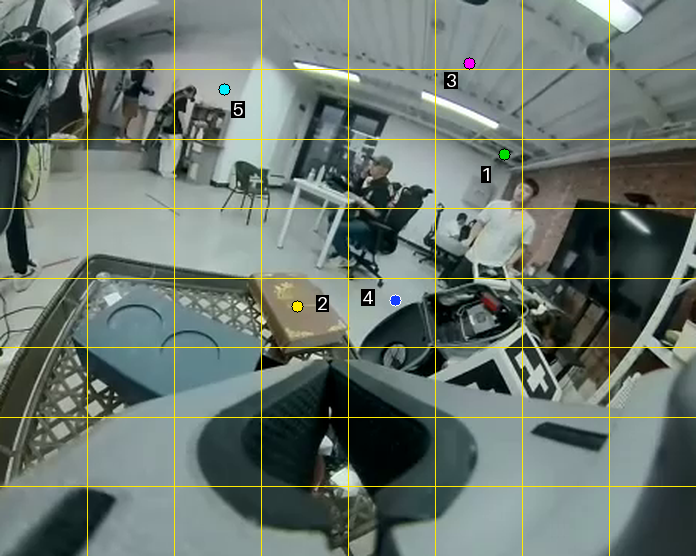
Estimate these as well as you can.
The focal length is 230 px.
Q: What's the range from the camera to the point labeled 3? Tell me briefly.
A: It's about 1.97 m away.
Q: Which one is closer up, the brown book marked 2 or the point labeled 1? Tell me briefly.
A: It looks like the brown book marked 2 is nearer.
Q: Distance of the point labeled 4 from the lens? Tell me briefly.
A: Looks like 2.44 m.
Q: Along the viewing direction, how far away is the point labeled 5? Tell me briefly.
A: It's 2.73 m away.
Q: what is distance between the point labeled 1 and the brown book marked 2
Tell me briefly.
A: That's roughly 5.36 m.
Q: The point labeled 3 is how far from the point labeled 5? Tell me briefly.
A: It comes to 3.72 m.
